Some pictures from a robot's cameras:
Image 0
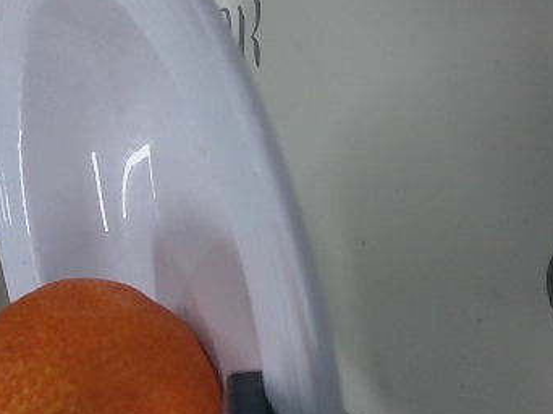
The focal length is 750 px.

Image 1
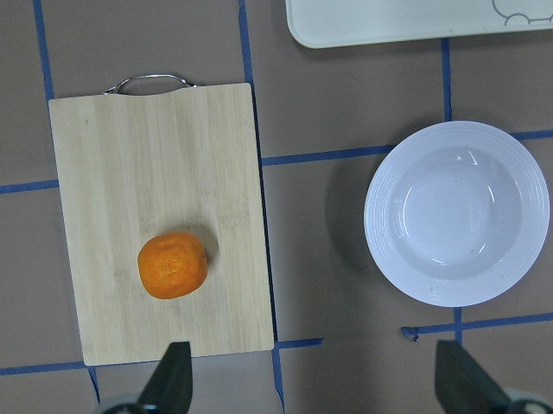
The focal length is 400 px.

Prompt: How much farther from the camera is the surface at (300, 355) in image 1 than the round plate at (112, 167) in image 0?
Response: 28.6 centimeters.

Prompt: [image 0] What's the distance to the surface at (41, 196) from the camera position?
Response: About 25.4 centimeters.

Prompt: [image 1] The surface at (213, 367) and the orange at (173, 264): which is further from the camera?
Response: The surface at (213, 367).

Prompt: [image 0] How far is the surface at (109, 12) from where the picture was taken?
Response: About 18.8 centimeters.

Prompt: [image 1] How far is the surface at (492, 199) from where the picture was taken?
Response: About 50.0 centimeters.

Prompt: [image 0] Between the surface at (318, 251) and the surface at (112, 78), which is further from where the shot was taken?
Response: The surface at (318, 251).

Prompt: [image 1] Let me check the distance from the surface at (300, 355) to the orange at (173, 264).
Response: About 21.4 centimeters.

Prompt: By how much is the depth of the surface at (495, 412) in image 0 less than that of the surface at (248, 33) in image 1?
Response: 23.7 centimeters.

